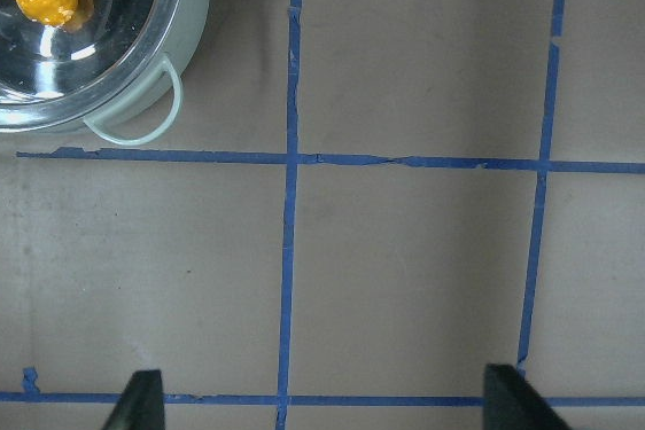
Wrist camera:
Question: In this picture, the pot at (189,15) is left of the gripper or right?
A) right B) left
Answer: B)

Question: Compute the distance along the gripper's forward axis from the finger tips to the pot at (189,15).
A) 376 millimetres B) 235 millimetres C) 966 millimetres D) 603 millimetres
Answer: B)

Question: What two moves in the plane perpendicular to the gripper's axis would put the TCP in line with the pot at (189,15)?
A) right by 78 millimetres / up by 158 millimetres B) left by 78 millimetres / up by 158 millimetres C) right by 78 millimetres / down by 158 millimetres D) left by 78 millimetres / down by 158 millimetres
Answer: B)

